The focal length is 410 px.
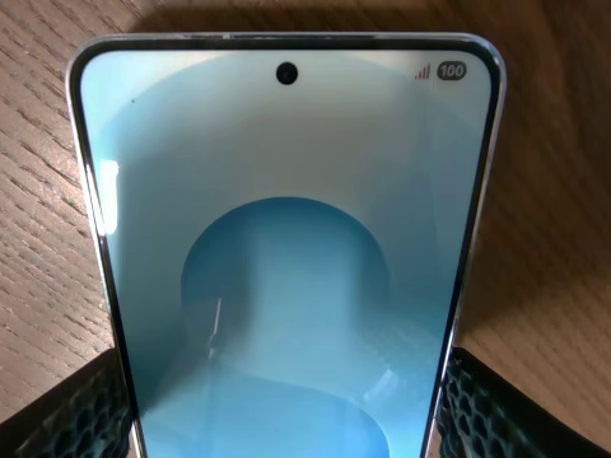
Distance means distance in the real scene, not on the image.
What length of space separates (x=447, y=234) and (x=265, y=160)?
0.117 feet

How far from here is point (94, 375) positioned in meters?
0.07

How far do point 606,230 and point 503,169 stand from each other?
0.03 meters

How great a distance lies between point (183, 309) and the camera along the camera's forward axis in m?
0.08

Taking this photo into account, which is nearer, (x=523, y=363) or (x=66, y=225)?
(x=66, y=225)

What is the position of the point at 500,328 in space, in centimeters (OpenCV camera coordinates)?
(4.9, 2.5, 10.6)

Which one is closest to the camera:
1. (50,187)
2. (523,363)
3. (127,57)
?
(127,57)

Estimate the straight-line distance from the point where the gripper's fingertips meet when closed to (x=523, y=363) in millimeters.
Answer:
67

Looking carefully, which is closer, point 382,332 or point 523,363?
point 382,332

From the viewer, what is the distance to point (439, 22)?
0.244 ft

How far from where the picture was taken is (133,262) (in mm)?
75

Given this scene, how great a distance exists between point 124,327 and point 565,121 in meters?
0.10

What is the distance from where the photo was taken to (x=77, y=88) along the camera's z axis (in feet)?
0.20

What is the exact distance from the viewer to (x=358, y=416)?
9.5 centimetres

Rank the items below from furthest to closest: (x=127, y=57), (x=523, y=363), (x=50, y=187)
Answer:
1. (x=523, y=363)
2. (x=50, y=187)
3. (x=127, y=57)

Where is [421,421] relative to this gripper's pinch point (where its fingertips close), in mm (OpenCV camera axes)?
(34, 11, 2)

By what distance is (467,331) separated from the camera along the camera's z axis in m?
0.11

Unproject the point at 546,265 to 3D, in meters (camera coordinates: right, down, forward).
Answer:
(0.055, 0.008, 0.098)

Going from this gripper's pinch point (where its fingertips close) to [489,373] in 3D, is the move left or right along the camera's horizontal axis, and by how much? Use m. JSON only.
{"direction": "right", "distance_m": 0.045}

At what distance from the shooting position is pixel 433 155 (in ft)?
0.23

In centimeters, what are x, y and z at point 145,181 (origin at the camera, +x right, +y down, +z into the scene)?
(-2.7, -0.8, 6.9)

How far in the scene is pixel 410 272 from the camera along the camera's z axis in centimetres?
8.0

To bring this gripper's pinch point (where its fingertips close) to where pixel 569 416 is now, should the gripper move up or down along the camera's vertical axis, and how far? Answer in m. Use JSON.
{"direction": "down", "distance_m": 0.020}

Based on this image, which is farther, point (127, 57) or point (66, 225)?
point (66, 225)
